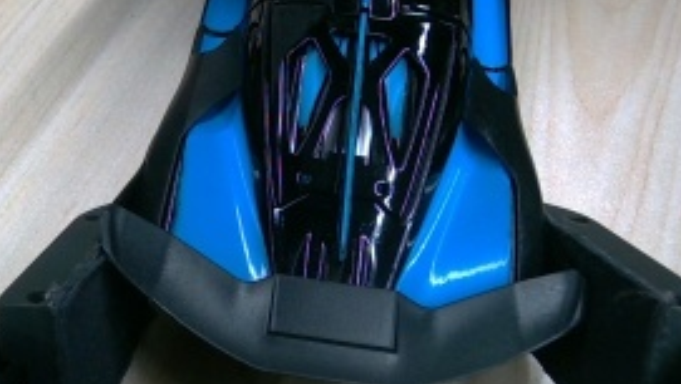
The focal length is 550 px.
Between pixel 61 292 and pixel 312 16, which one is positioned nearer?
pixel 61 292

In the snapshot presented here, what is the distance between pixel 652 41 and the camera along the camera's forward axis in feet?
0.491

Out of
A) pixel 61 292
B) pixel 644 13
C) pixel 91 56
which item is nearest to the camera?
pixel 61 292

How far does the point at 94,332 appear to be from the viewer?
2.64 inches

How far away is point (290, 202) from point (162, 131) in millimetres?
23

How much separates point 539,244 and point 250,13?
57 mm

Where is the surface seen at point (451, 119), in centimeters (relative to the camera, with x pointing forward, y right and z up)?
(8.4, 1.6, 1.1)

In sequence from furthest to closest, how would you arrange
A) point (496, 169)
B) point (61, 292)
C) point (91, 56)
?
point (91, 56), point (496, 169), point (61, 292)

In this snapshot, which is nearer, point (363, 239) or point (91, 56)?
point (363, 239)

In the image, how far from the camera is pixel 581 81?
141mm

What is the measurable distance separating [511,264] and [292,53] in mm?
44

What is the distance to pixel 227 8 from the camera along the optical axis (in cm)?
9.3

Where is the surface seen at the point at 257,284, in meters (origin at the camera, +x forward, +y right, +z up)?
(0.067, -0.010, -0.011)

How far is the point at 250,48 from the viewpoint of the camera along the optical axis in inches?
3.40

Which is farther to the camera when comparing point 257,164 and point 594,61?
point 594,61

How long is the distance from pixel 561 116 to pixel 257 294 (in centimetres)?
9.7

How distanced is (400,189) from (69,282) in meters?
0.045

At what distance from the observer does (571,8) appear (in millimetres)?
152

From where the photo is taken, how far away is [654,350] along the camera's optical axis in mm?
65

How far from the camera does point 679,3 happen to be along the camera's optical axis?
15.7cm

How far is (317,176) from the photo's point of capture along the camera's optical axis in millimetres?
77

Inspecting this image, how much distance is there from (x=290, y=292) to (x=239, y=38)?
0.045m

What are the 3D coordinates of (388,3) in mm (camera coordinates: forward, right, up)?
(87, 7, 29)
